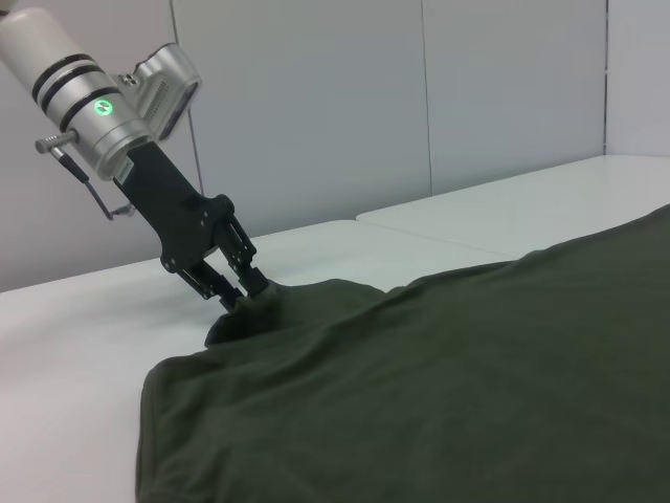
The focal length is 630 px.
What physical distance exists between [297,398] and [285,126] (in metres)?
0.597

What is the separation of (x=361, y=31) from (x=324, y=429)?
72.9 centimetres

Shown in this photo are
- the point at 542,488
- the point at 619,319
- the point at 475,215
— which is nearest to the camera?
the point at 542,488

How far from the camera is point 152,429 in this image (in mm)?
385

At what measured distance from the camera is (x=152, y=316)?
60.5 centimetres

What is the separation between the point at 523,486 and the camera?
0.299 m

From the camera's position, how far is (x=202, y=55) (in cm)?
85.2

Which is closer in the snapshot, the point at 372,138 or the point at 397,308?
the point at 397,308

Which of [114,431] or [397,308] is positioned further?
[397,308]

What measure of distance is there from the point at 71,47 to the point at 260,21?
38.9cm

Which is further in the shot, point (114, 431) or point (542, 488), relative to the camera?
point (114, 431)

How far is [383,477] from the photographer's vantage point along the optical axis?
0.316m

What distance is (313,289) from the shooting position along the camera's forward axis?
615 mm

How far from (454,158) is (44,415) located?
80.6 cm

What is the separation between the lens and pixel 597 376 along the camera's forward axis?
1.285 feet

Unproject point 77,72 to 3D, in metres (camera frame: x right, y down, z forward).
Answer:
(-0.216, -0.148, 0.526)

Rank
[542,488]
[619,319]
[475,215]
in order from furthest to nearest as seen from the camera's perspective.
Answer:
[475,215], [619,319], [542,488]

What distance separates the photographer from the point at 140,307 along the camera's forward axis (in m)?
0.636

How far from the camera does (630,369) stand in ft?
1.300

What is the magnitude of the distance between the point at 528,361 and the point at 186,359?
0.240 metres

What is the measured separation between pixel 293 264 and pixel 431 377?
13.61 inches

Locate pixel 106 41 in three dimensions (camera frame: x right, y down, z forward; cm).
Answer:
(-29.1, -26.3, 79.4)

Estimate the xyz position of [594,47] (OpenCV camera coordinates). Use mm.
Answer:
(458, -372, 1159)
